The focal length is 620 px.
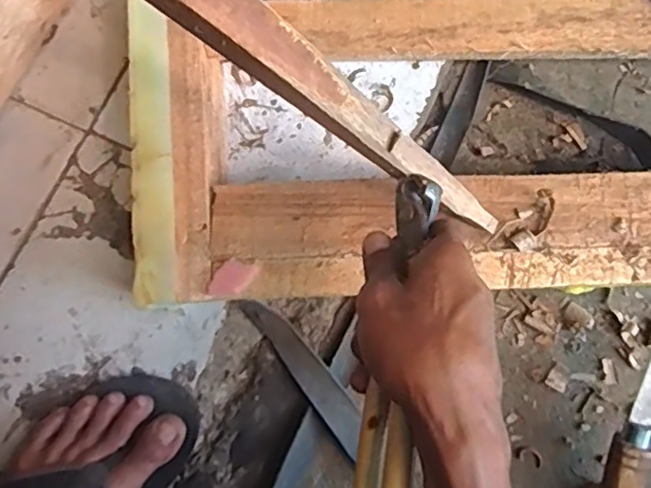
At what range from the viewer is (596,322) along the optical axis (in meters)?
0.573

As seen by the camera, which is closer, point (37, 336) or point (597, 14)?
point (597, 14)

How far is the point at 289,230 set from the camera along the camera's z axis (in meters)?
0.537

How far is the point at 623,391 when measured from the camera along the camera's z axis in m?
0.562

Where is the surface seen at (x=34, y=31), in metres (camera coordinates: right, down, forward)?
(-0.283, -0.215, 0.644)

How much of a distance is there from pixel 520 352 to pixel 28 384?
1.462ft

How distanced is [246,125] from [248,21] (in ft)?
1.219

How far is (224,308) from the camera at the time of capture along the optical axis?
2.037 feet

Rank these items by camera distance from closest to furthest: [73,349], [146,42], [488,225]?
[488,225]
[146,42]
[73,349]

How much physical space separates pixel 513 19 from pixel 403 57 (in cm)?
11.6

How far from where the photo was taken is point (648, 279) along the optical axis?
488mm

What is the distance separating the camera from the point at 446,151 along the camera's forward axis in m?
0.609

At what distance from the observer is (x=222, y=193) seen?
0.552 m

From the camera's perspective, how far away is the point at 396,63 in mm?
612

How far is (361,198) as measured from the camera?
0.531 m

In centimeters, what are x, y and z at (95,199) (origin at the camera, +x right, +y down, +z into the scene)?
(-21.6, -4.9, 64.5)

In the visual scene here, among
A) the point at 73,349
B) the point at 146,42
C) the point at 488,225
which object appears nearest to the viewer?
the point at 488,225

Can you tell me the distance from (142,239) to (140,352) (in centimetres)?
13.3

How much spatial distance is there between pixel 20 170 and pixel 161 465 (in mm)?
312

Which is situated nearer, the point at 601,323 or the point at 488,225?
the point at 488,225

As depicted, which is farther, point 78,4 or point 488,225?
point 78,4

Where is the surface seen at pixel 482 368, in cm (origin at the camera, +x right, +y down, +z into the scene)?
(7.7, 5.7, 30.2)

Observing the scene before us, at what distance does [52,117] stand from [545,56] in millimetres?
498
